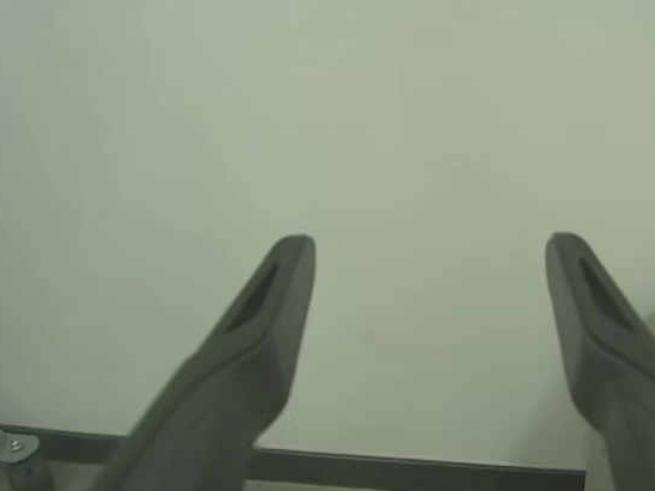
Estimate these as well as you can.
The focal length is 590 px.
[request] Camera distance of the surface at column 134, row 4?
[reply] 571 mm
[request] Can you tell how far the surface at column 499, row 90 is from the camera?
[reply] 493 mm
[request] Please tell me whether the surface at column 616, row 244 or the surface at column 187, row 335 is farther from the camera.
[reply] The surface at column 187, row 335
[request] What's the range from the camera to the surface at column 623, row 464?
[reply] 70 mm
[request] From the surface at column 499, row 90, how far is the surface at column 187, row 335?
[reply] 442 mm
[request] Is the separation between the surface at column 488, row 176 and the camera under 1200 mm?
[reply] Yes
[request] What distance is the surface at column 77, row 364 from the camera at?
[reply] 784 mm
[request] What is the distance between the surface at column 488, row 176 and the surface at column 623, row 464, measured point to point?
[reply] 479 mm
